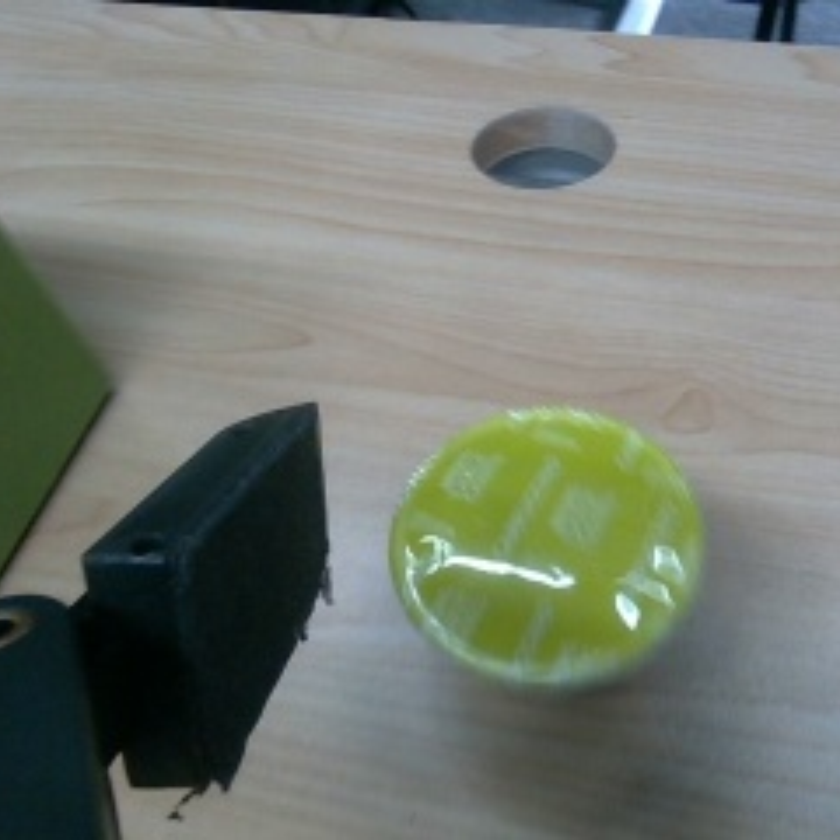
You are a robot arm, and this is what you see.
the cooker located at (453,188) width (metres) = not visible
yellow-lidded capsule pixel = (547,540)
